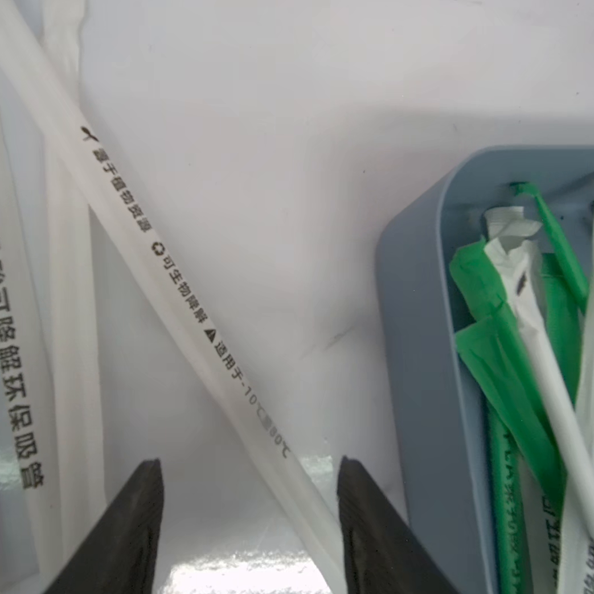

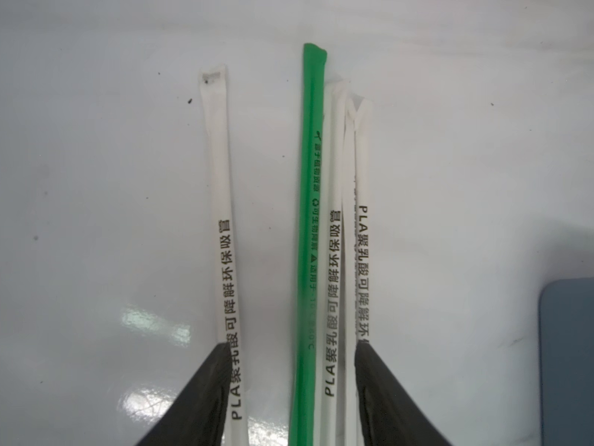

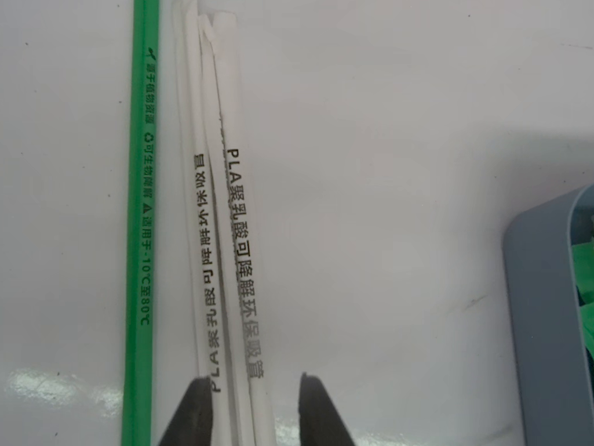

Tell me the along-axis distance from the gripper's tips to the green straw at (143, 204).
0.083 m
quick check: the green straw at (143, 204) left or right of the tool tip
left
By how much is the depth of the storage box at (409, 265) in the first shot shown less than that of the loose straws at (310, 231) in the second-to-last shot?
0.022 m
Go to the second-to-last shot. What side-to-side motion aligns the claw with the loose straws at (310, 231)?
right: 0.008 m
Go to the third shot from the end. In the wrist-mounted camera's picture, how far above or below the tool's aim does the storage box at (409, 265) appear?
up: 0.036 m
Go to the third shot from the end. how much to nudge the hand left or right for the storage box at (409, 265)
right: 0.048 m
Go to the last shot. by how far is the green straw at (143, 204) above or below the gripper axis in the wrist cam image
up: 0.005 m
